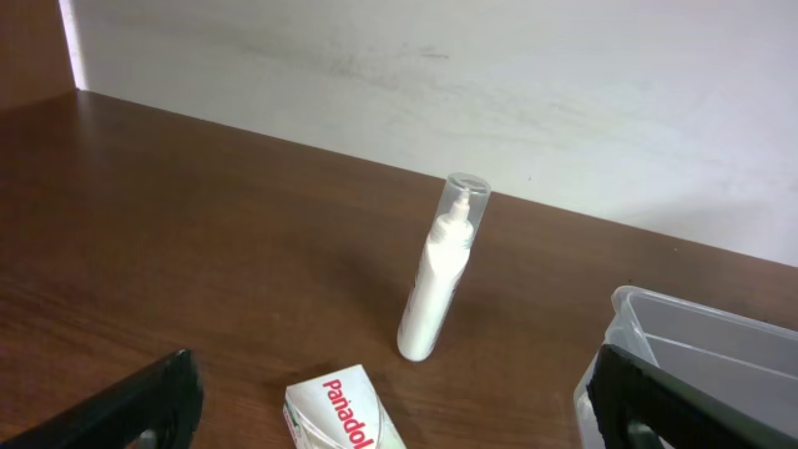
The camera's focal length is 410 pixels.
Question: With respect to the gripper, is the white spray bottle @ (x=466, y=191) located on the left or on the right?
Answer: Right

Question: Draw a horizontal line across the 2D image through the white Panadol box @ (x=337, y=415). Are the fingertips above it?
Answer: Yes

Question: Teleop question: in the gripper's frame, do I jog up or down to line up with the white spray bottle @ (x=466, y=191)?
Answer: Down

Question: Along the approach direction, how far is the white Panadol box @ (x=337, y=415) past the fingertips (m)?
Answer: 0.086 m

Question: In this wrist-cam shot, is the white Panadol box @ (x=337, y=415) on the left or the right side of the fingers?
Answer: Left

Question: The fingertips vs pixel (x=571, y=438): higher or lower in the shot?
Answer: Higher

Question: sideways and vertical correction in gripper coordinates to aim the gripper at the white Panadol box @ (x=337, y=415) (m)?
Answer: Left: 0.035 m and down: 0.125 m

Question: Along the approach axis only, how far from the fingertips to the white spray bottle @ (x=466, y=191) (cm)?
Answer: 16.9 cm

